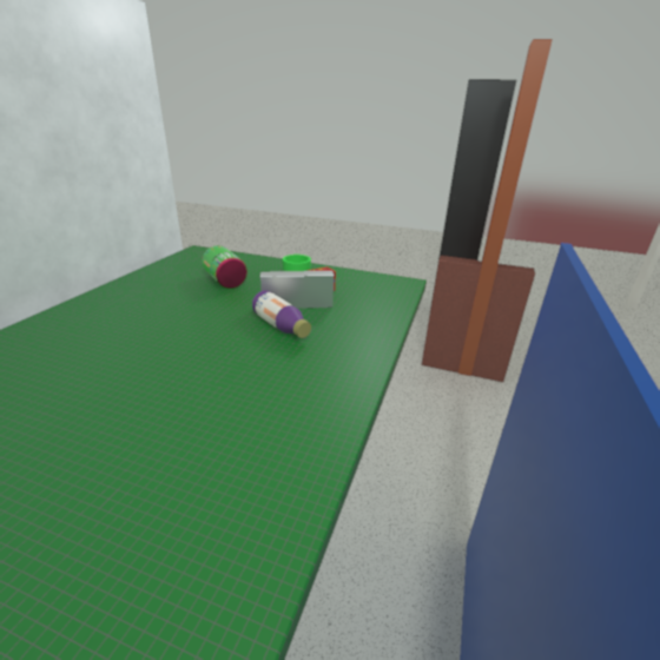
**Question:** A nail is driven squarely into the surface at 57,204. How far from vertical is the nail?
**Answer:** 90°

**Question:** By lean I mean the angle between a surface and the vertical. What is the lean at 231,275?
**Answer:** 0°

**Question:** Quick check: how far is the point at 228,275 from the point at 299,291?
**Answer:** 188 mm

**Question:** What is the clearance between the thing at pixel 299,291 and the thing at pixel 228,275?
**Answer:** 106 mm

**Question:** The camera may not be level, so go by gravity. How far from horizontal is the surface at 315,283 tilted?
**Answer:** 90°

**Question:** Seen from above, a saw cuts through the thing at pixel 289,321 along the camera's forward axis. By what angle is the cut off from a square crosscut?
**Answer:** 51°

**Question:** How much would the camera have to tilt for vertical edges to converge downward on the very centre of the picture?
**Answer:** 61°

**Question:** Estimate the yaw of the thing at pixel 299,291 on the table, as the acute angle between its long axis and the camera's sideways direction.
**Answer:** 7°

